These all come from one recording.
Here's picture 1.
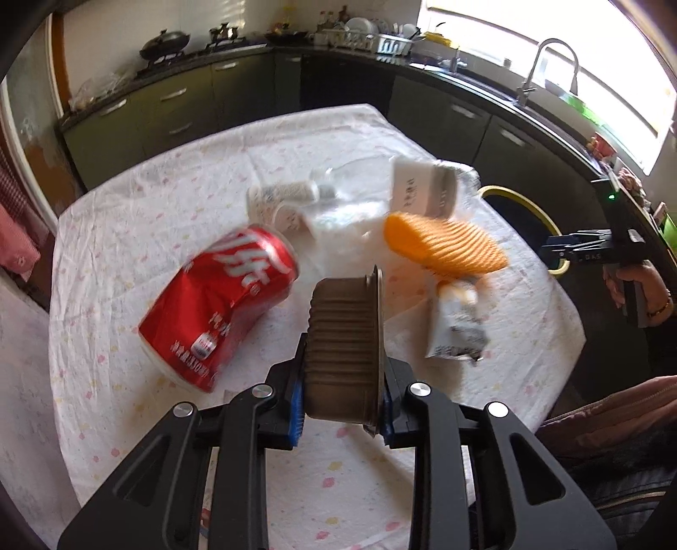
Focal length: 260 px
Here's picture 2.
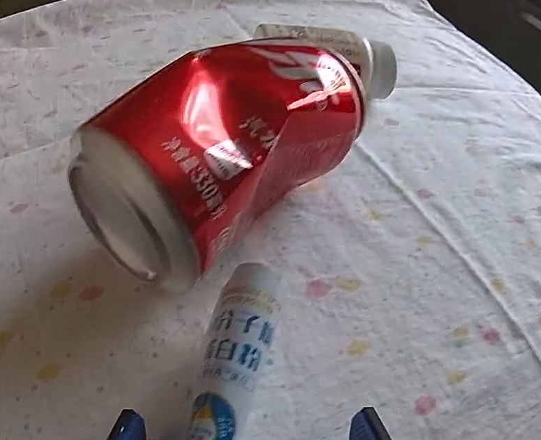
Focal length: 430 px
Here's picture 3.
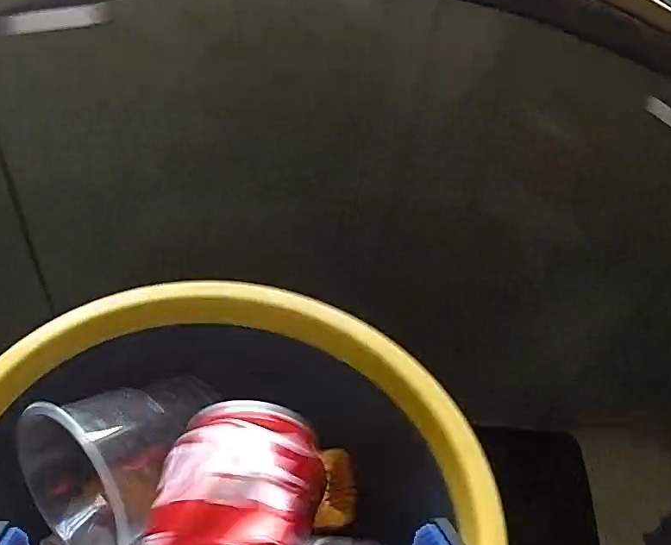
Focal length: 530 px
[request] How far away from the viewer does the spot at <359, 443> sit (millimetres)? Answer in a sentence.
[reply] Looking through the camera, the spot at <359, 443> is about 220 mm away.
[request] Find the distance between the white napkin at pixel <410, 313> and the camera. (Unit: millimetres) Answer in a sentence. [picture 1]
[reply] The z-distance from the camera to the white napkin at pixel <410, 313> is 196 mm.
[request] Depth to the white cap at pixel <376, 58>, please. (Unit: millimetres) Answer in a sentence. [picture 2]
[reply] The scene depth at the white cap at pixel <376, 58> is 239 mm.
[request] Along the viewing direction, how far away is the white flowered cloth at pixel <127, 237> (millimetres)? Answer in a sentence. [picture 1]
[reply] The estimated depth of the white flowered cloth at pixel <127, 237> from the camera is 235 mm.
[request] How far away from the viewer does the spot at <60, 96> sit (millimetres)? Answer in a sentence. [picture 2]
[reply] Relative to the camera, the spot at <60, 96> sits at a depth of 248 mm.
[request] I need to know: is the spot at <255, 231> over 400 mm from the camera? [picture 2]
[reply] no
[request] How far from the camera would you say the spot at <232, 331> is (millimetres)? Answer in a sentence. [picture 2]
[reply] Seen from the camera, the spot at <232, 331> lies at a depth of 111 mm.
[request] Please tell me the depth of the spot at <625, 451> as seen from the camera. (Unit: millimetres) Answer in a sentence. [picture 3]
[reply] The camera's distance to the spot at <625, 451> comes out to 1011 mm.
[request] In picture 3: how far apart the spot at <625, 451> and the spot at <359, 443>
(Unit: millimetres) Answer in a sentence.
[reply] The vector from the spot at <625, 451> to the spot at <359, 443> has a length of 1062 mm.
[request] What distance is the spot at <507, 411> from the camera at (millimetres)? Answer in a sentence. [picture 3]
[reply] Judging by eye, the spot at <507, 411> is 853 mm from the camera.
